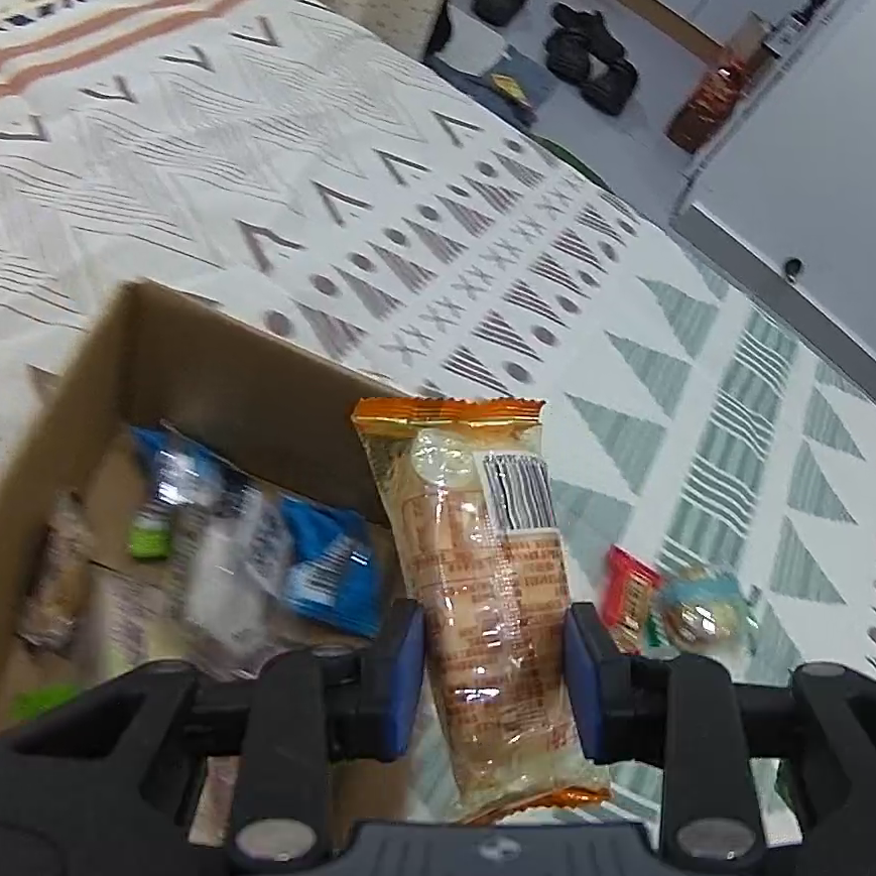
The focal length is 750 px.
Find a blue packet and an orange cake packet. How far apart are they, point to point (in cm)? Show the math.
Blue packet: at (328, 566), depth ~ 29.9 cm
Orange cake packet: at (489, 586), depth ~ 14.7 cm
Offset across the image ~ 7.1 cm
Depth offset = 29.9 - 14.7 = 15.2 cm
Total distance = sqrt(offset across the image**2 + depth offset**2) = sqrt(7.1**2 + 15.2**2) = 16.8 cm
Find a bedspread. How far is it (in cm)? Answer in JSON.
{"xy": [0, 203], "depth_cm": 36.0}
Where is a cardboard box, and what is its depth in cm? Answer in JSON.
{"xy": [30, 465], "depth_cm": 21.7}
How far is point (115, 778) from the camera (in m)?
0.065
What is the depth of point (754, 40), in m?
1.760
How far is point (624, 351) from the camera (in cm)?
53.8
